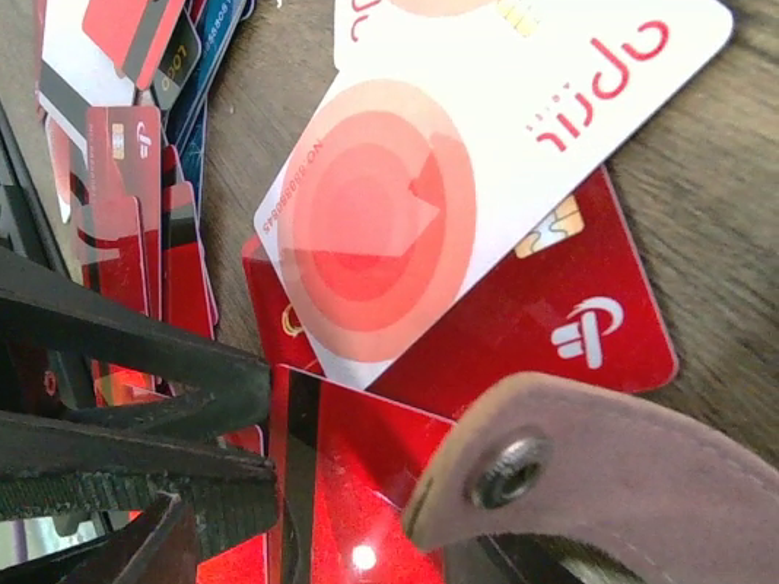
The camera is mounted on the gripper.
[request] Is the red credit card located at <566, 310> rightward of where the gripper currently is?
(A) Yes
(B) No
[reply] (A) Yes
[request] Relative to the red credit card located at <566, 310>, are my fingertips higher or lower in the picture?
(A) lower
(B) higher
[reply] (A) lower
